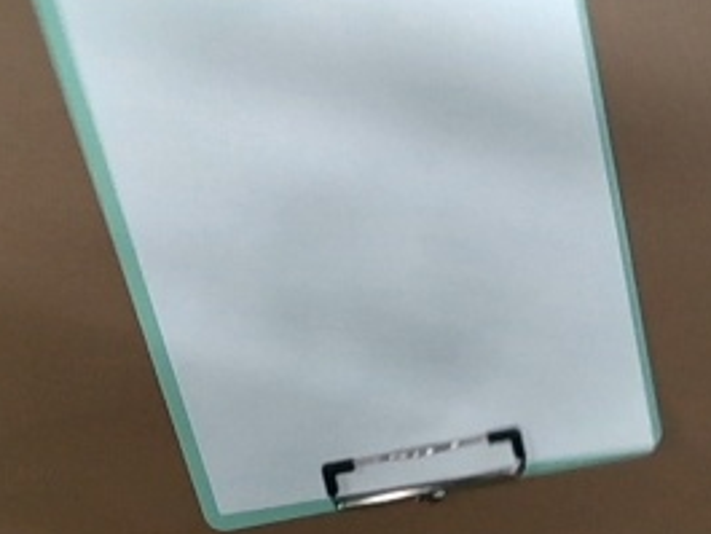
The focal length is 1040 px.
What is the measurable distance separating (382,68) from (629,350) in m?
0.167

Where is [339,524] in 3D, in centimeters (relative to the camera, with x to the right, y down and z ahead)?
(-0.8, 12.6, 50.9)

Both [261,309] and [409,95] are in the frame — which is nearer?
[409,95]

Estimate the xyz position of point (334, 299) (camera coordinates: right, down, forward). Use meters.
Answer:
(-0.010, 0.015, 0.471)

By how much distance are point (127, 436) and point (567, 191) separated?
9.35 inches

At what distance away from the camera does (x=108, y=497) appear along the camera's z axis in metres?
0.512

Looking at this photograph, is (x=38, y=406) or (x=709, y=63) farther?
(x=38, y=406)

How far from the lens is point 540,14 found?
0.428 m

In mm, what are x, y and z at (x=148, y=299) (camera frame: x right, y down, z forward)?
(-95, 15, 477)

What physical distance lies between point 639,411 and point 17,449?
29.9cm

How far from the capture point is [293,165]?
1.488 ft

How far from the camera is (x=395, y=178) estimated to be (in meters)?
0.453

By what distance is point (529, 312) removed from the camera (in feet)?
1.533

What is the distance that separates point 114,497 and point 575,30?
1.016 ft

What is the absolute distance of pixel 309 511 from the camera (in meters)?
0.505

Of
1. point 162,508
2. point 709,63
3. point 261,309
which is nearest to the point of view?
point 709,63

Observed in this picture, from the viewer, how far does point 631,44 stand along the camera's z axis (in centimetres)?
43.2

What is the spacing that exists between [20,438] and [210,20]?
226mm

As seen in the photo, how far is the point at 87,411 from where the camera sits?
49.8 cm

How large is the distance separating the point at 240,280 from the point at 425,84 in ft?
0.396

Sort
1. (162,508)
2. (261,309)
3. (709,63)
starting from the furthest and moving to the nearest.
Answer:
1. (162,508)
2. (261,309)
3. (709,63)

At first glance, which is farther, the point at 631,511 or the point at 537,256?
the point at 631,511

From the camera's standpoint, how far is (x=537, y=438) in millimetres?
486
